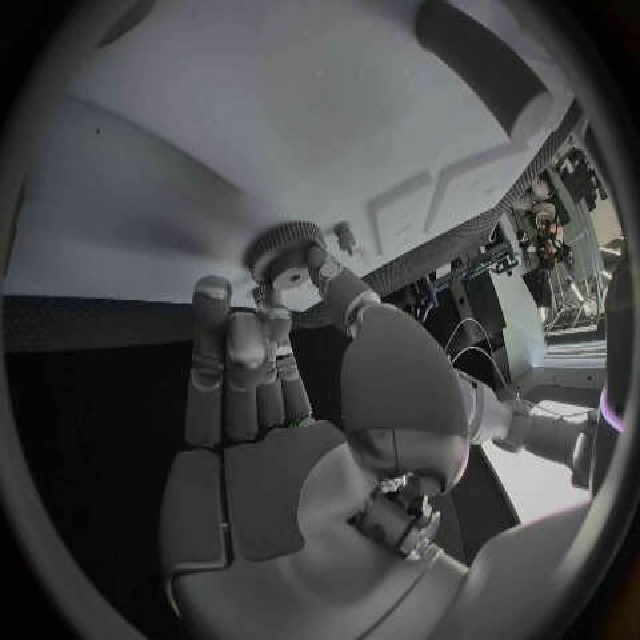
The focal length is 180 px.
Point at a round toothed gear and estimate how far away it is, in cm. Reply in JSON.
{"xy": [279, 256], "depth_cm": 12.1}
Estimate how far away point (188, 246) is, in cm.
8.6
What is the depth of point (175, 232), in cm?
7.3
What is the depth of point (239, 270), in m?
0.134
